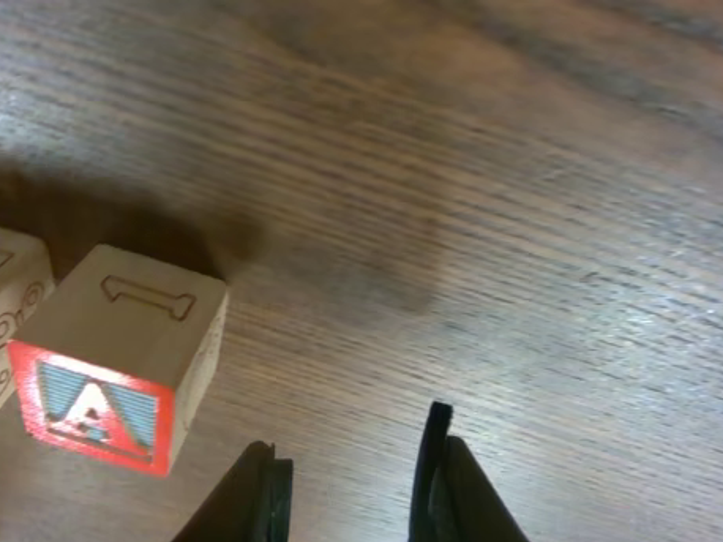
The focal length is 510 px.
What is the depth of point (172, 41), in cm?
8.1
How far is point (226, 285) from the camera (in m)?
0.108
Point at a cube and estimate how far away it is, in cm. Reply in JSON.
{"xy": [114, 350], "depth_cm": 8.9}
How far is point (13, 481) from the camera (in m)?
0.181
